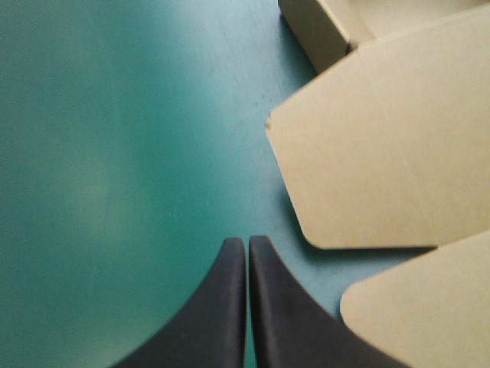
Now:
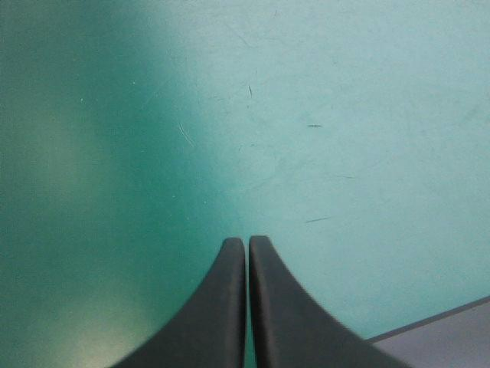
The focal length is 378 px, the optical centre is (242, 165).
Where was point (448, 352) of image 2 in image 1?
out of view
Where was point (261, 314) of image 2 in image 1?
on the gripper
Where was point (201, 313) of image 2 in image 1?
on the gripper
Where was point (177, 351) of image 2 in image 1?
on the gripper
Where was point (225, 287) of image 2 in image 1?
on the gripper
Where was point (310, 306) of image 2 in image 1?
on the gripper
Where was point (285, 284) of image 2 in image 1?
on the gripper
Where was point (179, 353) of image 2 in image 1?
on the gripper
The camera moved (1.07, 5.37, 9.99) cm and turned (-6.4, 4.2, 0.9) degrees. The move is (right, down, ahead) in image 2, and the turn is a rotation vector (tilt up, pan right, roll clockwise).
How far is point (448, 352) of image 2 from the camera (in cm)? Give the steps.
Same point in image 1: out of view, so can't triangulate
Depth by eye ~ 20.1 cm
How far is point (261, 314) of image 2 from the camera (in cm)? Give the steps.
Same point in image 1: it moves with the camera, so can't triangulate
Depth by eye ~ 7.7 cm
